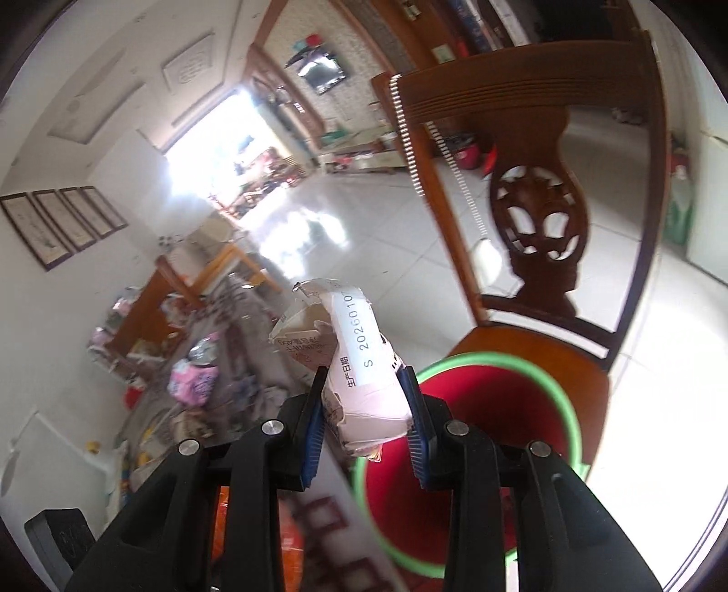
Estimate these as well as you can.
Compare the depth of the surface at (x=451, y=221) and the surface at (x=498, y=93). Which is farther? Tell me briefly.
My answer is the surface at (x=451, y=221).

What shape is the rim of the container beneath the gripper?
Round

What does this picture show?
A black gripper holds a crumpled, printed piece of packaging above a red tub on a wooden chair, beside a cluttered table in a tiled room.

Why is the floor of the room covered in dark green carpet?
The floor isn't carpeted in green; it is covered in pale, shiny tiles.

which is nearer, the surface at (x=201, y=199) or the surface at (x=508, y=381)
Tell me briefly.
The surface at (x=508, y=381) is closer.

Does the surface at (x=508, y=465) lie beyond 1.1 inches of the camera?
Yes.

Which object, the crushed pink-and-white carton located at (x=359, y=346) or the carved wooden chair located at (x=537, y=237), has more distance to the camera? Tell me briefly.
That would be the carved wooden chair.

